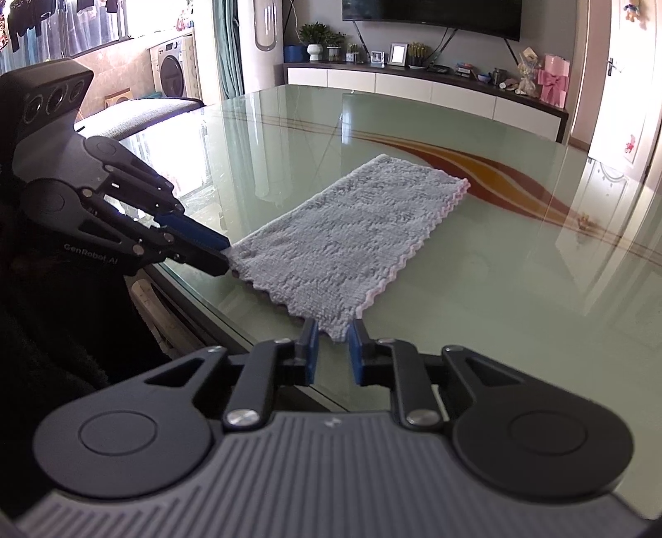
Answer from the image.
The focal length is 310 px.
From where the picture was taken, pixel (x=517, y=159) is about 15.6in away.
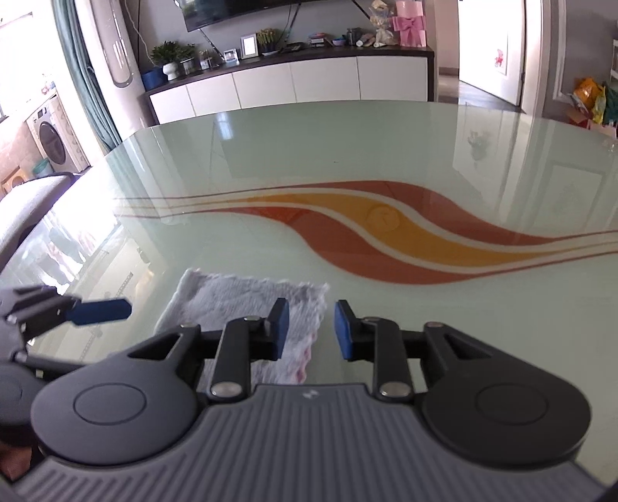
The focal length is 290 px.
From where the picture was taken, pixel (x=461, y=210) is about 9.6in away.
